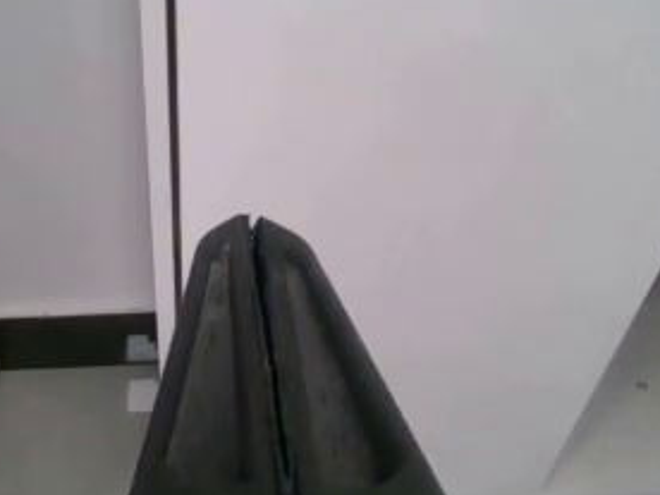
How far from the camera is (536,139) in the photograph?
14.05 inches

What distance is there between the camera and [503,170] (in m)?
0.364

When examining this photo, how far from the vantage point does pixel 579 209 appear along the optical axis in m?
0.388

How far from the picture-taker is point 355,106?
0.326 meters

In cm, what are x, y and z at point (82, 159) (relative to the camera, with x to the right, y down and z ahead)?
(-20.1, -7.2, 61.7)

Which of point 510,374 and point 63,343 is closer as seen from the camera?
point 510,374

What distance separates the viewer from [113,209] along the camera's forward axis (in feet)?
2.140

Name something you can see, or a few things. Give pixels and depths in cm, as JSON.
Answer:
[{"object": "floor", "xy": [51, 462], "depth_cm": 66.9}]

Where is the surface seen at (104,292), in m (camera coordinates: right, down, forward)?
(-0.211, 0.042, 0.709)

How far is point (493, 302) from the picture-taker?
41.9 cm

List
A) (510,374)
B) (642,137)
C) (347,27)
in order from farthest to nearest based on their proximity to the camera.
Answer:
(510,374), (642,137), (347,27)

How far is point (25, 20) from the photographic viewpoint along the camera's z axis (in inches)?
21.23

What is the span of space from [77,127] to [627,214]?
1.305 ft

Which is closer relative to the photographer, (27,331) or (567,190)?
(567,190)

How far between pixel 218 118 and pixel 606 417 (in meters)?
0.429

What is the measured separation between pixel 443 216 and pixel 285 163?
3.22 inches

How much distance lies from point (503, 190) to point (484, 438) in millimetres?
190

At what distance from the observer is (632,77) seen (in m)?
0.346
